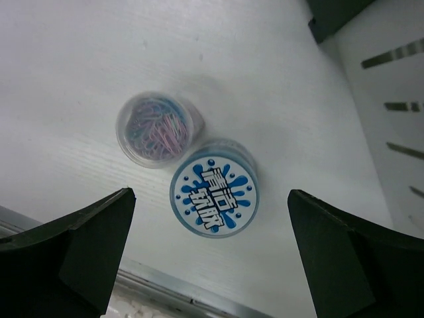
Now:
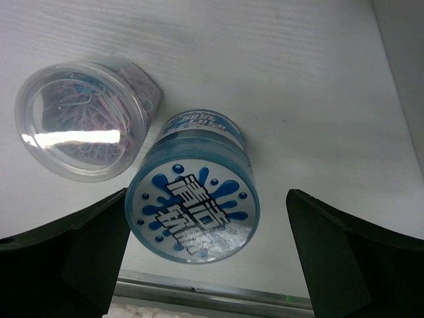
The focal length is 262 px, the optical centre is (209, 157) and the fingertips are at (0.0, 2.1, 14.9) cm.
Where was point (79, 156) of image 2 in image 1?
[143, 153]
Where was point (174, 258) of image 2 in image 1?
[194, 230]
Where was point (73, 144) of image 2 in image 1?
[141, 144]
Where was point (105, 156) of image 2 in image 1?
[159, 156]
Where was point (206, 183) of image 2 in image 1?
[226, 175]
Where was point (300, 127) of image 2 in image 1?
[297, 164]
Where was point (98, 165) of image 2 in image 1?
[154, 160]
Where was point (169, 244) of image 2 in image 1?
[193, 217]
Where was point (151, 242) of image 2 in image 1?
[181, 214]
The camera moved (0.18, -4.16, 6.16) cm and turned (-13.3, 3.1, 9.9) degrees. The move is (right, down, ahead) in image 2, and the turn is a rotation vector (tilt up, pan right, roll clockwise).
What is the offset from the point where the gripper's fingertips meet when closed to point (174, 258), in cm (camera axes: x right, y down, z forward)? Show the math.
Same point in image 1: (194, 230)
Lens distortion: small
Without the rotation = (194, 230) rotated by (13.3, -3.1, -9.9) degrees = (188, 170)
Parallax in y = 170 - 258 = -88 px
Pixels from centre = 170 - 157 = 13 px
Depth = (focal length * move down - pixels from centre * move ahead) / parallax = (262 * (-4.16) - 13 * 6.16) / (-88) = (-1089.92 - 80.08) / (-88) = -1170 / (-88) = 13.3 cm
Right of the camera = (x - centre x) * depth / focal length = (174 - 209) * 13.3 / 262 = -1.8 cm
Down from the camera = (y - centre y) * depth / focal length = (258 - 157) * 13.3 / 262 = 5.1 cm
Offset = (right, down, depth) - fingertips = (-1.8, 5.1, 13.3) - (0.0, 2.1, 14.9) = (-1.8, 3.0, -1.6) cm
Would the fingertips close on that exact spot? maybe
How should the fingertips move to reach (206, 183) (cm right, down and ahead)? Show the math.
Same point in image 1: (226, 175)
Lens distortion: small
Without the rotation = (226, 175) rotated by (13.3, -3.1, -9.9) degrees = (209, 112)
Parallax in y = 112 - 183 = -71 px
Pixels from centre = 112 - 157 = -45 px
Depth = (focal length * move down - pixels from centre * move ahead) / parallax = (262 * (-4.16) - (-45) * 6.16) / (-71) = (-1089.92 - (-277.2)) / (-71) = -812.72 / (-71) = 11.4 cm
Right of the camera = (x - centre x) * depth / focal length = (206 - 209) * 11.4 / 262 = -0.1 cm
Down from the camera = (y - centre y) * depth / focal length = (183 - 157) * 11.4 / 262 = 1.1 cm
Offset = (right, down, depth) - fingertips = (-0.1, 1.1, 11.4) - (0.0, 2.1, 14.9) = (-0.1, -1.0, -3.5) cm
Would the fingertips close on that exact spot? no
